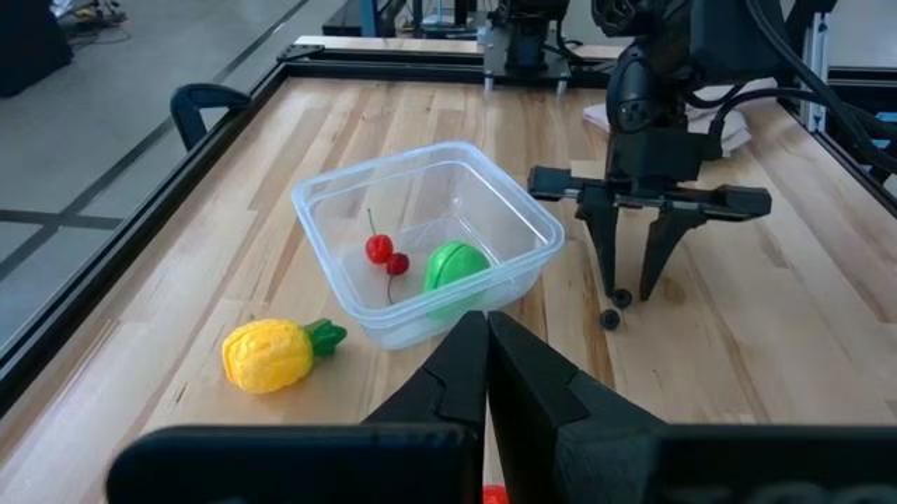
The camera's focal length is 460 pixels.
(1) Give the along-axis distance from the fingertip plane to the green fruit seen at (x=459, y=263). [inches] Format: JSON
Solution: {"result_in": 8.7}
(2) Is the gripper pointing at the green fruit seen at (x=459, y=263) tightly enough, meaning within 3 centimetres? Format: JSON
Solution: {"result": false}
